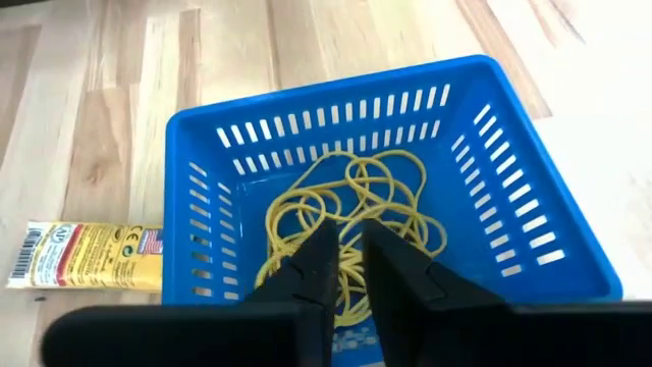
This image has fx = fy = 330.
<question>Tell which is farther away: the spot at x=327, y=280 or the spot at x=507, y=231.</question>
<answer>the spot at x=507, y=231</answer>
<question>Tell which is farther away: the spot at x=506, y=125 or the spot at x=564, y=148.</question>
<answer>the spot at x=564, y=148</answer>
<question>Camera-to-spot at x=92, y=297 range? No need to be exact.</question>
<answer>7 inches</answer>
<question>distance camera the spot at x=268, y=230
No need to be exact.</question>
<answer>7 inches</answer>
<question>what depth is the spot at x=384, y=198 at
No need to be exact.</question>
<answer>7 inches</answer>
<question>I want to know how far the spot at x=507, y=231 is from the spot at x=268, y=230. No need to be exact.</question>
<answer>4 inches</answer>
